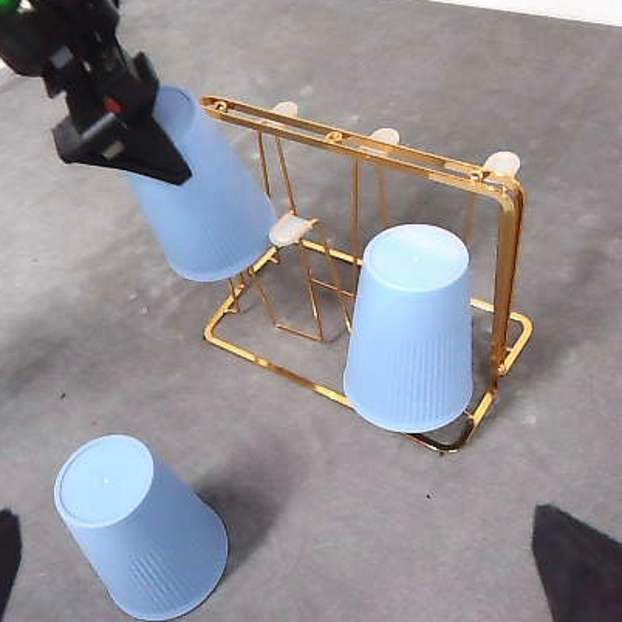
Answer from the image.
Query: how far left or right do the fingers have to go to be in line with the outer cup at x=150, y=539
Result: 6.7 cm to the left
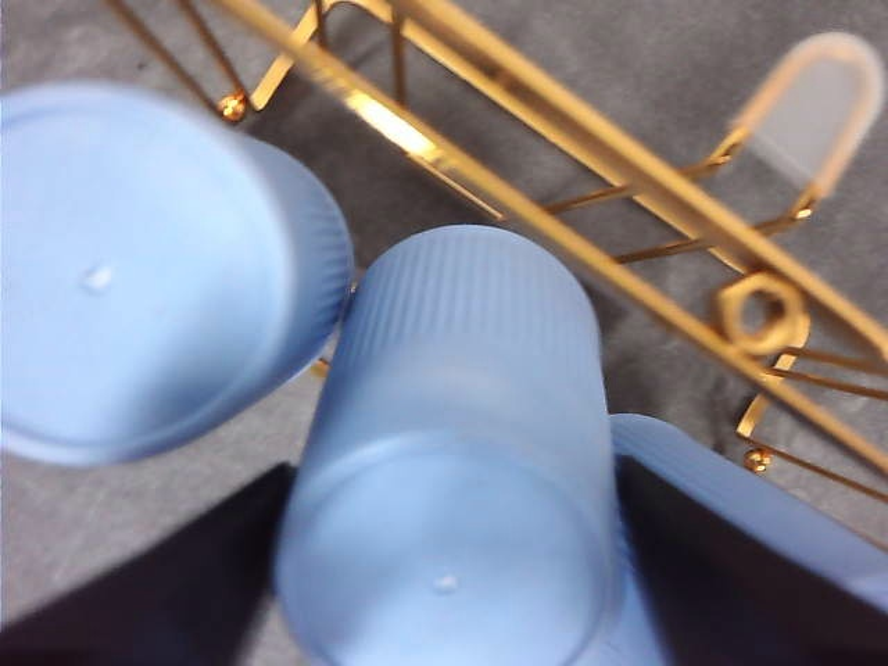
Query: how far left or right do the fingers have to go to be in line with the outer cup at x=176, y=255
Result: 4.1 cm to the left
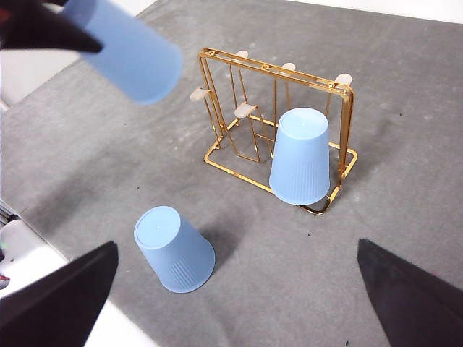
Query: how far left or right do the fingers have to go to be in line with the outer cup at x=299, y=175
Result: 7.4 cm to the right
